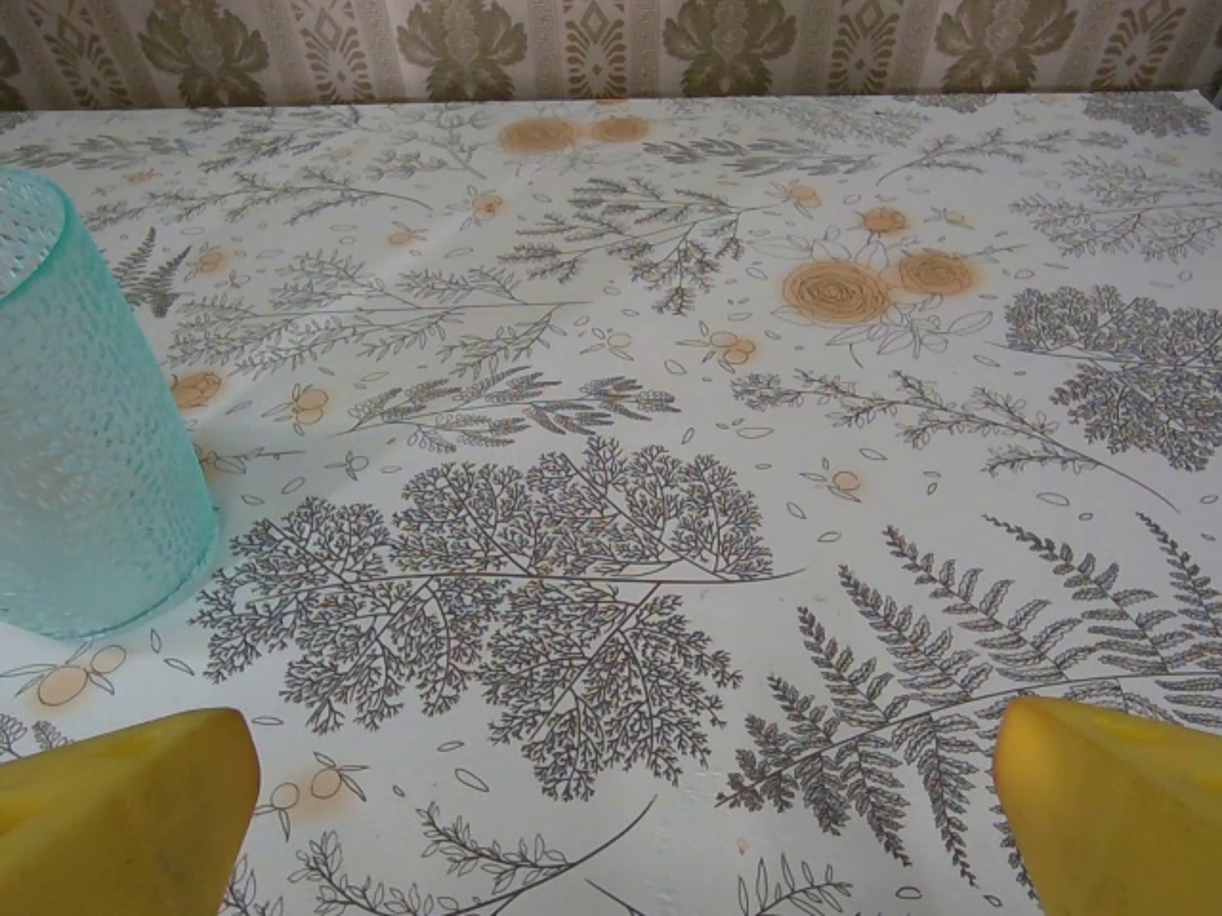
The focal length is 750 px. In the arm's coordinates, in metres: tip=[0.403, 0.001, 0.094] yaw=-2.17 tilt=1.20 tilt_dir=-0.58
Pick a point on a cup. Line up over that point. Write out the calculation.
Cup: at (88, 439)
Where the gripper would land: (637, 899)
Error right in the image ~ -0.110 m
Error up in the image ~ 0.070 m
Image right, in the arm's axes = (cos(yaw), sin(yaw)) = (cos(-2.17), sin(-2.17)) = (-0.564, -0.826)
Image up, in the arm's axes = (-sin(yaw), cos(yaw)) = (0.826, -0.564)
Move = error right * image right + error up * image up = -0.110 * (-0.564, -0.826) + 0.070 * (0.826, -0.564) = (0.120, 0.051) m
Target = tip + move = (0.403, 0.001) + (0.120, 0.051) = (0.523, 0.052) m
Distance to move = sqrt(0.120**2 + 0.051**2) = 0.130 m
Lined up before the move (within 0.02 m)? 0.130 >= 0.02, so no
